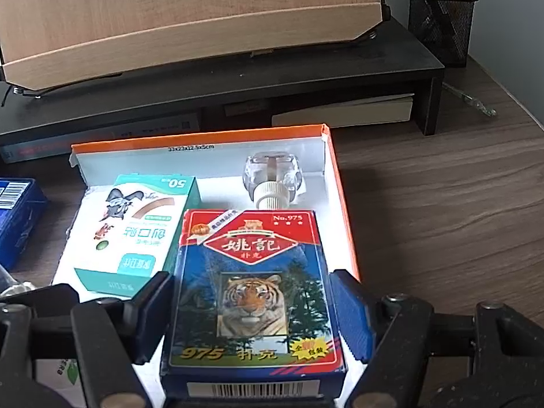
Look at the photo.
**If your gaze crosses the photo side to side and lands on the pen cup seen at 440,23 earlier than the tiger seen at 254,310, which edge is it heading toward, left or right?**
Left

**If this photo were printed on clear film and viewed from the front, would the tiger seen at 254,310 be on the right or left of the barcode label seen at 14,190?**
Right

**A vertical line sweeps across the photo from right to left. Which does it reach last, the pen cup seen at 440,23 or the barcode label seen at 14,190?**
The barcode label

**If fog creeps into the image from the top edge, which of the pen cup seen at 440,23 or the tiger seen at 254,310 is swallowed first?**
The pen cup

**If the tiger seen at 254,310 and the pen cup seen at 440,23 were lined up directly in front of the lens without changing how far each is from it, which would be at least partly hidden, the pen cup seen at 440,23 or the tiger seen at 254,310?**
The pen cup

**Suppose someone insists the barcode label seen at 14,190 is not closer to the camera than the tiger seen at 254,310. Are they right or wrong?**
Right

